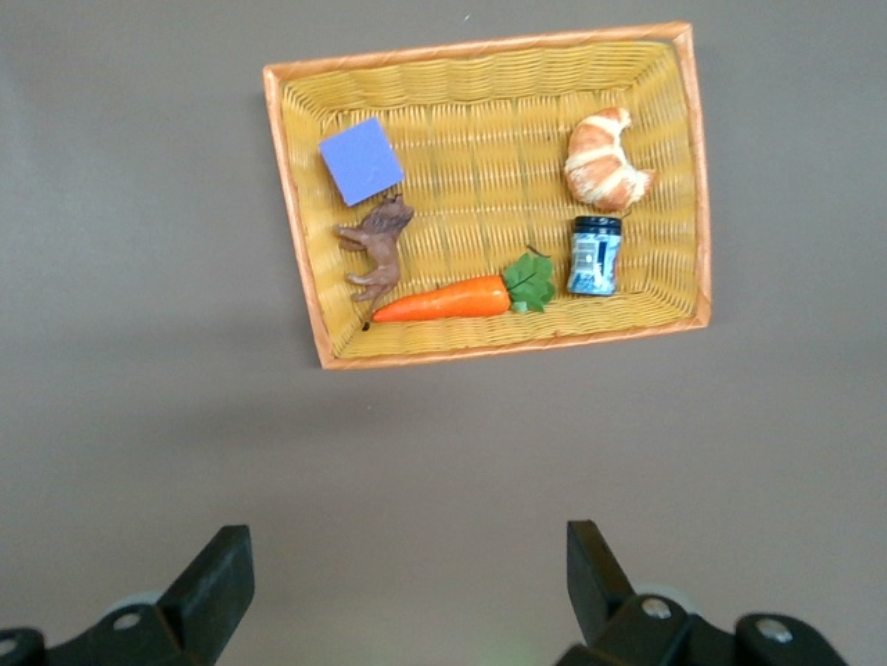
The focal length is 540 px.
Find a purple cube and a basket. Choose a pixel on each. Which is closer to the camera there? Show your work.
Purple cube: pixel (358, 153), depth ≈ 48.4 cm
Basket: pixel (478, 117), depth ≈ 54.3 cm
Comparison: 48.4 < 54.3
Closer to the camera: purple cube
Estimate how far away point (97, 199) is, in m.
0.54
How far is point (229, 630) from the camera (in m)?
0.13
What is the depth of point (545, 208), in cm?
56.1
